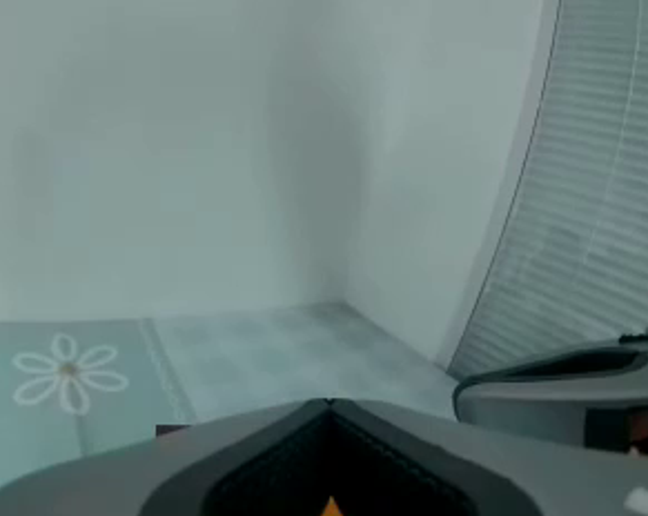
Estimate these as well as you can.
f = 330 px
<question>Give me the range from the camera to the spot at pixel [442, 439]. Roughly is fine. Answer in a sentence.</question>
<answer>The range from the camera to the spot at pixel [442, 439] is 7 centimeters.</answer>
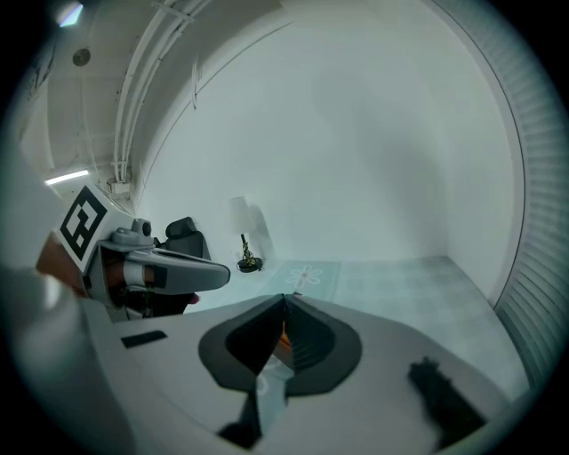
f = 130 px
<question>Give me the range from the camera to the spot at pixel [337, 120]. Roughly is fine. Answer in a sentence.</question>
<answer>The range from the camera to the spot at pixel [337, 120] is 42 centimeters.</answer>
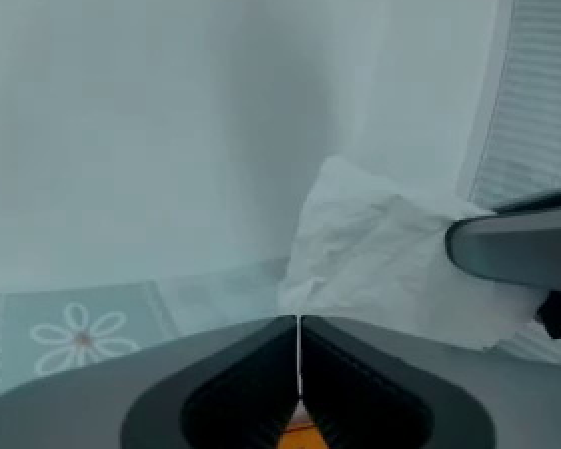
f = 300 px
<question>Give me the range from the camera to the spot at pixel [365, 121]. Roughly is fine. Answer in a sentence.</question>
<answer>The range from the camera to the spot at pixel [365, 121] is 70 centimeters.</answer>
